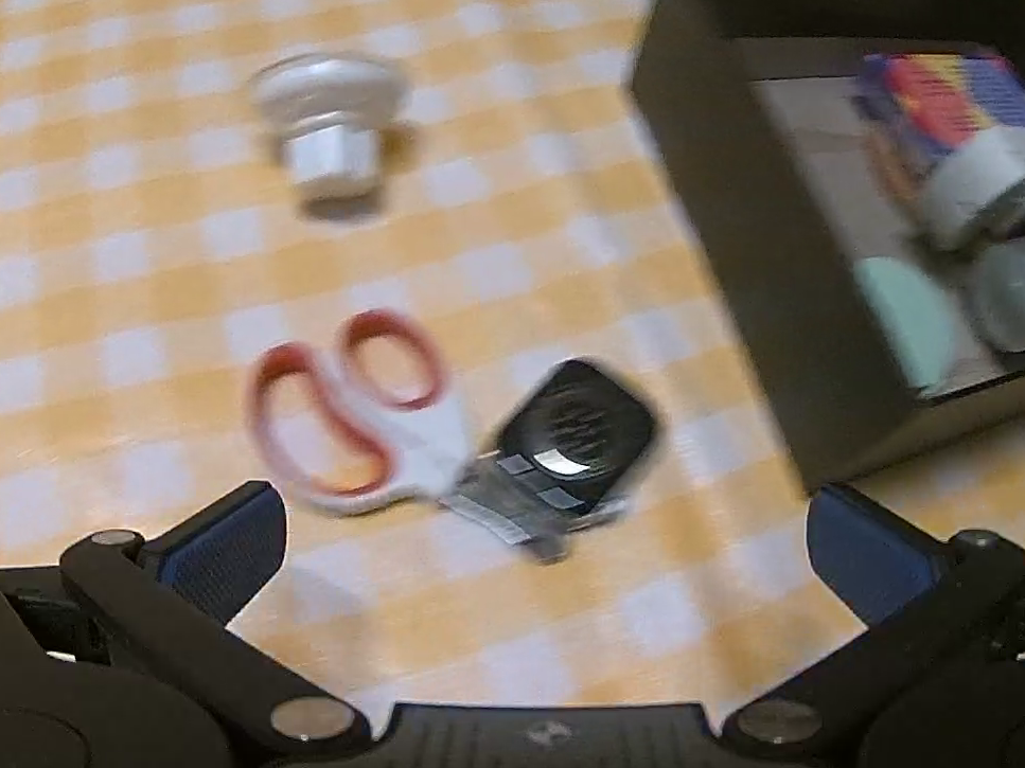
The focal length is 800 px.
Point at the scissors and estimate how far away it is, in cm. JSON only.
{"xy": [416, 438], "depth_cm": 21.3}
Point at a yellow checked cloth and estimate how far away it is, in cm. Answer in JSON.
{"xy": [9, 242], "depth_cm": 22.1}
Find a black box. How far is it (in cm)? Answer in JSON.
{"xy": [822, 375], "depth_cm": 20.8}
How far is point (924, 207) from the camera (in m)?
0.260
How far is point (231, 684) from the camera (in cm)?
6.6
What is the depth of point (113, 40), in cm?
28.0
